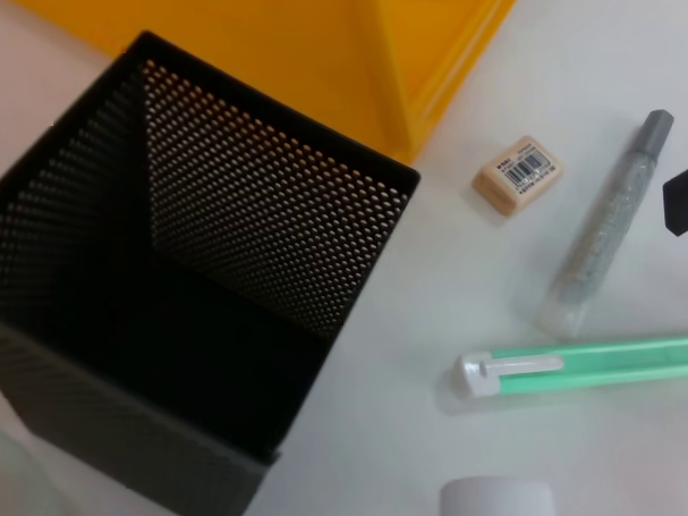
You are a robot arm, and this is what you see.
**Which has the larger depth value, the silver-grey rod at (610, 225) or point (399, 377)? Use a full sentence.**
Between the silver-grey rod at (610, 225) and point (399, 377), the greater distance from the camera belongs to the silver-grey rod at (610, 225).

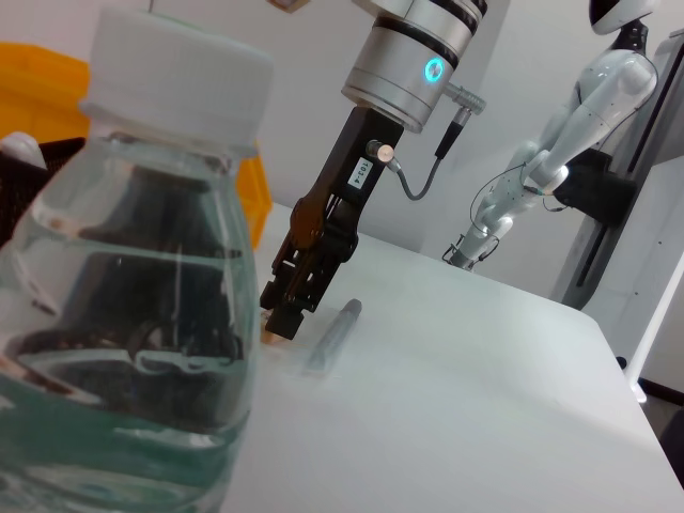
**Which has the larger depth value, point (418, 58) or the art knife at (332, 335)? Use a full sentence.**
Between point (418, 58) and the art knife at (332, 335), the greater distance from the camera belongs to the art knife at (332, 335).

